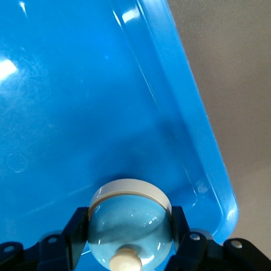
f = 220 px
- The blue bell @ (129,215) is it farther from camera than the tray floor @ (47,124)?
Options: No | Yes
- No
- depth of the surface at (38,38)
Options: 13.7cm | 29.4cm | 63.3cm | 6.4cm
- 13.7cm
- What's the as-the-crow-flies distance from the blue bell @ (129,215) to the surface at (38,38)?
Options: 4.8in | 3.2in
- 4.8in
